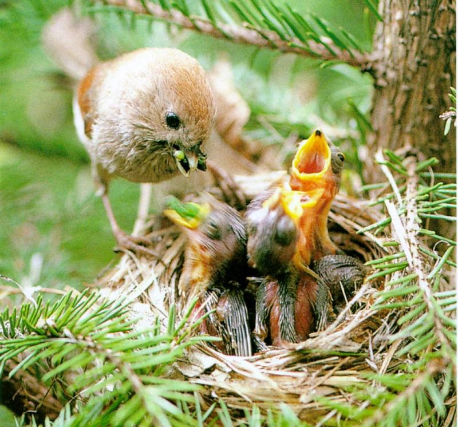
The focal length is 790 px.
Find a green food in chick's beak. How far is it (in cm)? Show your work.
Location: (185, 212)
Edge pixels: (165, 205), (206, 216)
Span in pixels = sqrt((206 - 165)**2 + (216 - 205)**2) = 42 px
True span ~ 1.0 cm
Depth = focal length * true span / span in pixels = 790 * 1.0 / 42 = 18.8 cm
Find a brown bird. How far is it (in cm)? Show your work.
Location: (136, 112)
Edge pixels: (66, 9), (174, 174)
Span in pixels = sqrt((174 - 66)**2 + (174 - 9)**2) = 197 px
True span ~ 5.2 cm
Depth = focal length * true span / span in pixels = 790 * 5.2 / 197 = 20.9 cm
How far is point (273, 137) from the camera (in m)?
0.228
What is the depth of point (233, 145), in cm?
24.7
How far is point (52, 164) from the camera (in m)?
0.252
